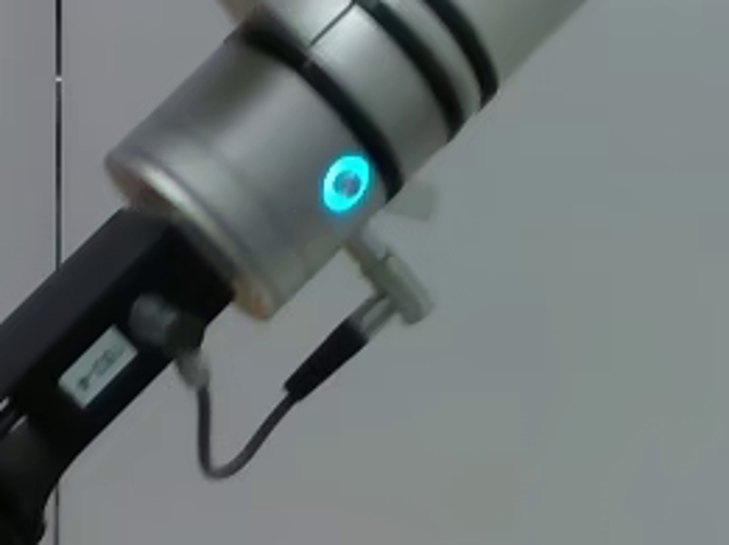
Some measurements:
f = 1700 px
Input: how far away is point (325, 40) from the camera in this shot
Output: about 18.4 in
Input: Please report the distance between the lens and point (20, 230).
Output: about 34.7 in
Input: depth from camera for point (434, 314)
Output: about 34.0 in
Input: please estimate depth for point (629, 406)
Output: about 33.1 in
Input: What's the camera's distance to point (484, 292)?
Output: about 33.8 in
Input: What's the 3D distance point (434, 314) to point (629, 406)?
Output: about 4.3 in
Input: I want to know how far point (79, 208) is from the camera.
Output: about 35.8 in
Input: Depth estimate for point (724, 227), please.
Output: about 32.7 in
